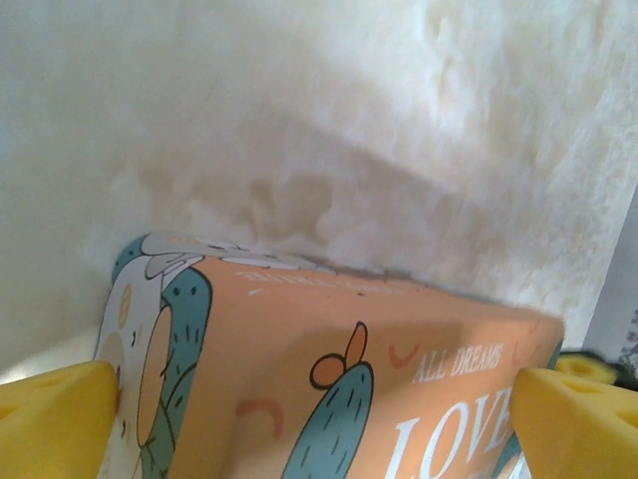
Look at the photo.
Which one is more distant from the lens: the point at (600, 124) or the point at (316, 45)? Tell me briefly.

Farther: the point at (600, 124)

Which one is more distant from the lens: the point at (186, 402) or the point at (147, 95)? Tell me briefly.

Farther: the point at (147, 95)

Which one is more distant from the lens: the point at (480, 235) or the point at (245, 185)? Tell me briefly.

Farther: the point at (480, 235)

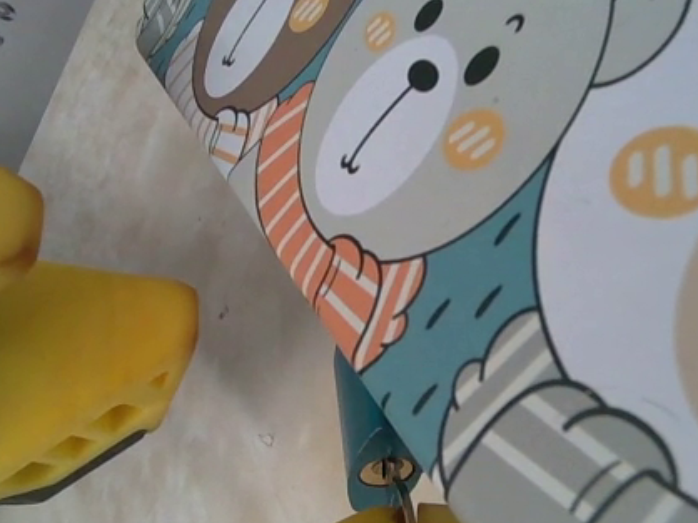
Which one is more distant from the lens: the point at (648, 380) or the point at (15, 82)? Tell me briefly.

Farther: the point at (15, 82)

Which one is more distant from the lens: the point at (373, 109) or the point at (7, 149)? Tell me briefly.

Farther: the point at (7, 149)

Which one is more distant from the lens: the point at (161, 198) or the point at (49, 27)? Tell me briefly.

Farther: the point at (49, 27)

